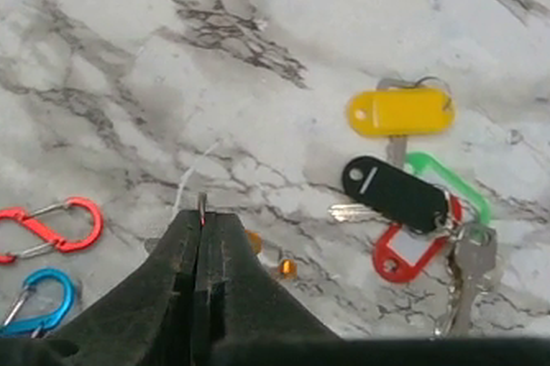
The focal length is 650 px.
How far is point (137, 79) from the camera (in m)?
0.296
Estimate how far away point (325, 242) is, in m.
0.283
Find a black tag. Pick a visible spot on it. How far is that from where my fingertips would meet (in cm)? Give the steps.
Where the fingertips would meet: at (204, 223), depth: about 14.9 cm
Black tag: at (412, 202), depth: about 28.1 cm
Forward = object depth - fingertip depth = 28.1 - 14.9 = 13.2 cm
Right of the fingertips: about 8.4 cm
Down from the fingertips: about 0.7 cm
Total distance = sqrt(forward^2 + right^2 + down^2) = sqrt(13.2^2 + 8.4^2 + 0.7^2) = 15.7 cm
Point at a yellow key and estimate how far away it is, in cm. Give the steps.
Pixel: (422, 109)
Edge pixels: (348, 116), (451, 108)
Apparent span = sqrt((451 - 348)^2 + (116 - 108)^2) = 103 px
Real span: about 4.8 cm
Distance from the camera = focal length * real span / apparent span = 650 * 4.8 / 103 = 30.3 cm
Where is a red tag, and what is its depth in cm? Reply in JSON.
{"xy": [404, 255], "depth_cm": 28.0}
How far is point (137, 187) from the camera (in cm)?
28.2
